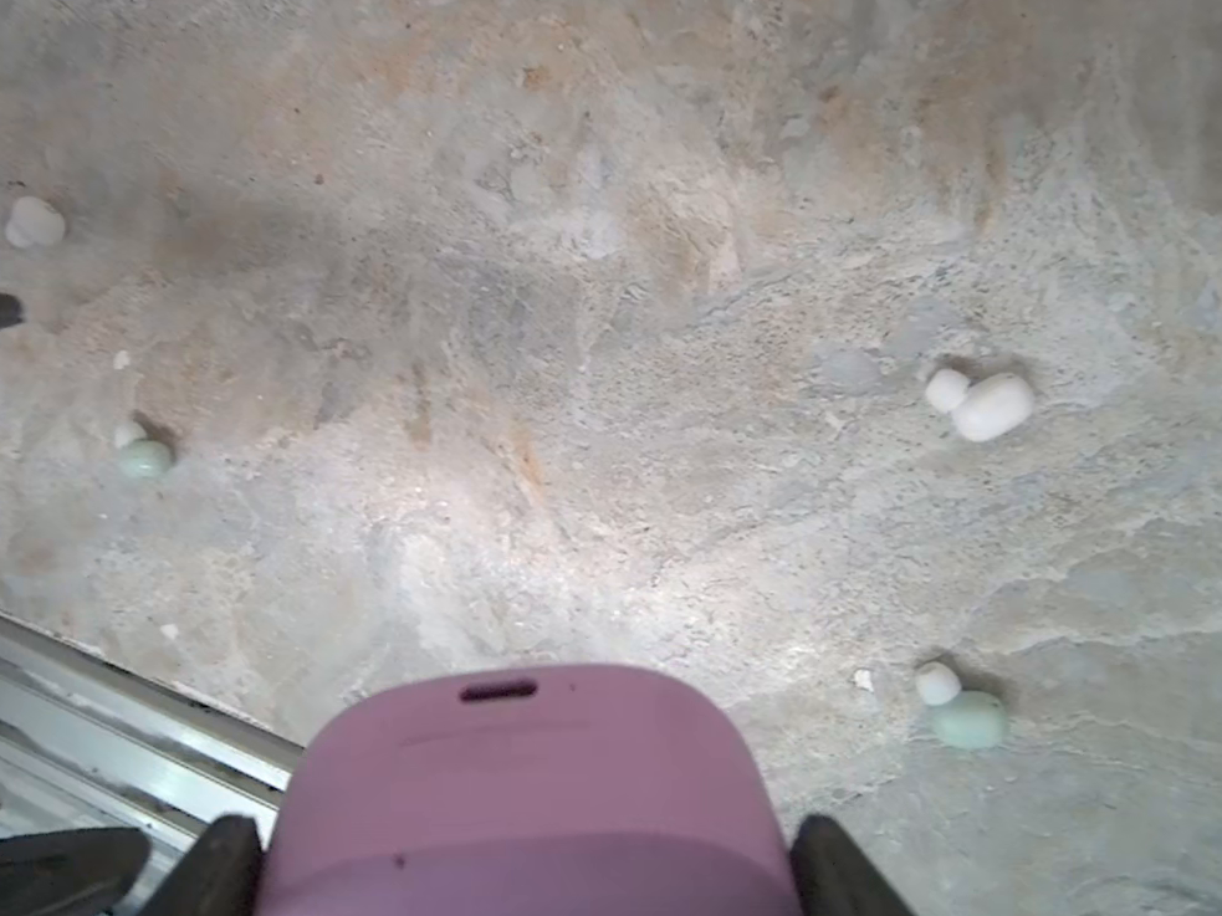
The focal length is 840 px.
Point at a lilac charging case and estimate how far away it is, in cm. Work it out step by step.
Position in the image: (530, 901)
Edge pixels: (260, 883), (785, 858)
Size in pixels = sqrt((785 - 260)^2 + (883 - 858)^2) = 526 px
Real size ≈ 5.5 cm
Depth = focal length * real size / size in pixels = 840 * 5.5 / 526 = 8.8 cm
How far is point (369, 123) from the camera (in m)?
0.302
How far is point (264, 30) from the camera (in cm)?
31.0
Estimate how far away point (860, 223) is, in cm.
25.5
